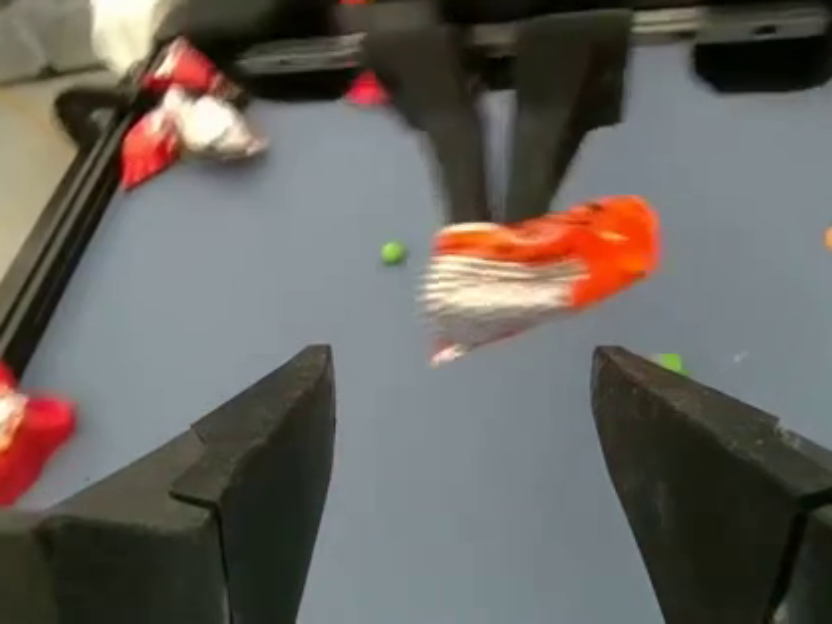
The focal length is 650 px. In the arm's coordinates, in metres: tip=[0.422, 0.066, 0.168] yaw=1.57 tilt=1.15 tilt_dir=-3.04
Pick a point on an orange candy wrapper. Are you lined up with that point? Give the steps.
Orange candy wrapper: at (519, 275)
Where the gripper would land if it went straight down: below the picture
Gap right in the picture ≈ 0.011 m
Gap up in the picture ≈ 0.029 m
Picture right, in the arm's axes = (cos(yaw), sin(yaw)) = (cos(1.57), sin(1.57)) = (0.001, 1.000)
Picture up, in the arm's axes = (-sin(yaw), cos(yaw)) = (-1.000, 0.001)
Move = gap right * picture right + gap up * picture up = 0.011 * (0.001, 1.000) + 0.029 * (-1.000, 0.001) = (-0.029, 0.011) m
Goal = tip + move = (0.422, 0.066) + (-0.029, 0.011) = (0.393, 0.077) m
Length of the move = sqrt((-0.029)^2 + 0.011^2) = 0.031 m
Lined up (within 0.02 m)? 0.031 >= 0.02, so no
